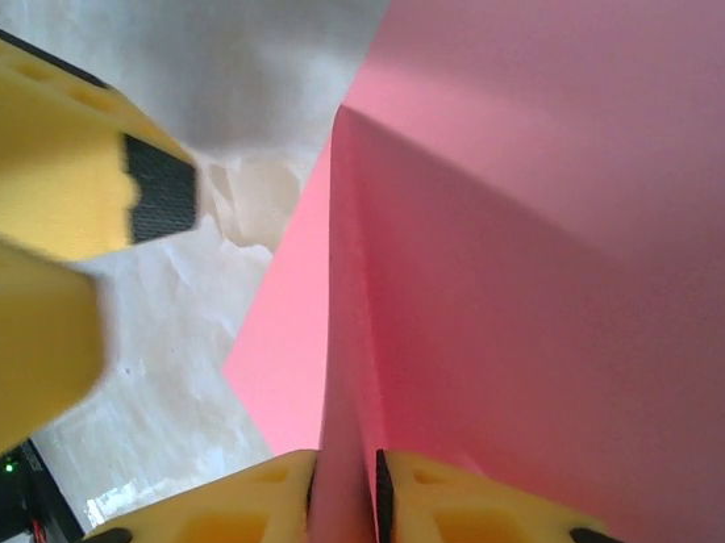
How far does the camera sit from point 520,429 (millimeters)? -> about 94 millimeters
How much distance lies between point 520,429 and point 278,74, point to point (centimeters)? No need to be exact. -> about 9 centimeters
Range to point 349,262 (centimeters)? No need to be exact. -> about 11 centimeters
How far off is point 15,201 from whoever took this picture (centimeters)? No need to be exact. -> about 10 centimeters
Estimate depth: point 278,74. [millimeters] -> about 119 millimeters
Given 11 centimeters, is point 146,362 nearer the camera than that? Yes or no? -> no
